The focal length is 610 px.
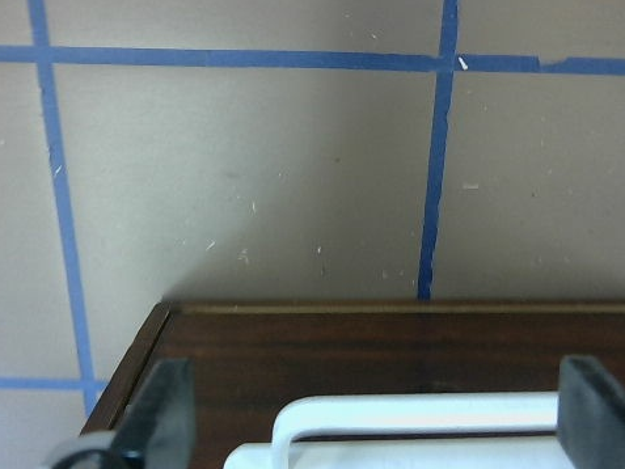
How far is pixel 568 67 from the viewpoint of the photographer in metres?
0.36

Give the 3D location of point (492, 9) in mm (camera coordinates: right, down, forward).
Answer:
(103, -130, 346)

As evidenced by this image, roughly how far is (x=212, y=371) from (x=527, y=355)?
0.18m

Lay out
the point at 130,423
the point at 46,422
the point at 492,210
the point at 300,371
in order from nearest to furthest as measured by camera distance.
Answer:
1. the point at 130,423
2. the point at 300,371
3. the point at 492,210
4. the point at 46,422

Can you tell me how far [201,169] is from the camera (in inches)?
15.36

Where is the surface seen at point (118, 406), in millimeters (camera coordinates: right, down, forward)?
(-99, 88, 318)

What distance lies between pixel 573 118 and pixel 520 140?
3.4 centimetres

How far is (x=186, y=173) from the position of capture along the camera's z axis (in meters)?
0.39

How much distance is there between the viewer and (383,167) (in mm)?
385

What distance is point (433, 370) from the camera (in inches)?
13.60

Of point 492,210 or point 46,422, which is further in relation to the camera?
point 46,422

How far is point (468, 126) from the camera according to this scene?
1.221 ft

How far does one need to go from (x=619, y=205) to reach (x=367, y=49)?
0.624 ft

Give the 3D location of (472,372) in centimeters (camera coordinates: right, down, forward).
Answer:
(9.0, 7.8, 34.4)

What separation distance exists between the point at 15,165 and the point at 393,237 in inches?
9.75

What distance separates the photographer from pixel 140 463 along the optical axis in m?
0.11

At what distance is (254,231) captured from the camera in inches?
15.92

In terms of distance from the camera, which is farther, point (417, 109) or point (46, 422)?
point (46, 422)

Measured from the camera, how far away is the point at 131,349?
36.9cm

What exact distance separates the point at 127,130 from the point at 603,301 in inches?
13.06

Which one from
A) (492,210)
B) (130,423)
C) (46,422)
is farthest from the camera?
(46,422)

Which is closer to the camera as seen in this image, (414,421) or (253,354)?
(414,421)

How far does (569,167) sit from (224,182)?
0.22 m
